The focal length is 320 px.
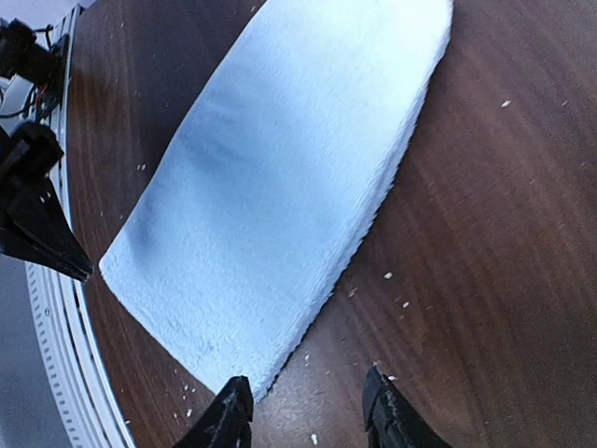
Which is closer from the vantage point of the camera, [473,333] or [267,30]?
[473,333]

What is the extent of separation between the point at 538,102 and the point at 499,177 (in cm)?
7.5

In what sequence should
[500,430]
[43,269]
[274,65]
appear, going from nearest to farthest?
1. [500,430]
2. [274,65]
3. [43,269]

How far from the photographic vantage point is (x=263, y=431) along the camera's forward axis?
0.634ft

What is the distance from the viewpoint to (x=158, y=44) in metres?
0.303

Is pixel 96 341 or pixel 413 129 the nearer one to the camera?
pixel 413 129

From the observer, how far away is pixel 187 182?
238mm

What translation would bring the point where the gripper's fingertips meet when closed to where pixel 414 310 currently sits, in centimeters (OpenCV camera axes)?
(6.7, 0.0, 9.0)

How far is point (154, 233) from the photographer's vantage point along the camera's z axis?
0.237 m

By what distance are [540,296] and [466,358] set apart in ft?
0.206

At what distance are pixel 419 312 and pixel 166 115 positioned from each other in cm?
27.1

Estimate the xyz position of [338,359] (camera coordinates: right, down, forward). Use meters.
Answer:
(0.022, 0.088, 0.190)

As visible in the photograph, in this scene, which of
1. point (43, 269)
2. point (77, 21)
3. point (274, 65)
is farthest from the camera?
point (77, 21)

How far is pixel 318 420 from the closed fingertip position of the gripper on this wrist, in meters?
0.122

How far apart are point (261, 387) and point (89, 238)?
232 mm

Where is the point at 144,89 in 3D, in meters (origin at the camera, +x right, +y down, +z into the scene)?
(-0.171, -0.143, 0.291)

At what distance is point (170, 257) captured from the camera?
23.0 cm

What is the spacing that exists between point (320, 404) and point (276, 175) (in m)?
0.160

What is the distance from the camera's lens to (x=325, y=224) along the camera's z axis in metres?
0.203

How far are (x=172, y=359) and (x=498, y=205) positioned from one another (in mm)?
265

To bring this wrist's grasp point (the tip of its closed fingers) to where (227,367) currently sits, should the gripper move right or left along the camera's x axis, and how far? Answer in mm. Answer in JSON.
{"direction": "left", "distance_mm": 54}

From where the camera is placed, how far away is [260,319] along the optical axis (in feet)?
0.643

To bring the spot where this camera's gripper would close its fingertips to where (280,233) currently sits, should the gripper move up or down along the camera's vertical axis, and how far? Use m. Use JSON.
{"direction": "up", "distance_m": 0.047}

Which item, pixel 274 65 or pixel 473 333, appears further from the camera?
pixel 274 65

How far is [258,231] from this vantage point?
0.705ft

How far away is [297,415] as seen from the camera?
190mm

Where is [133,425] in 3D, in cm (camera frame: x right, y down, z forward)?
(-15.9, 19.0, 22.5)
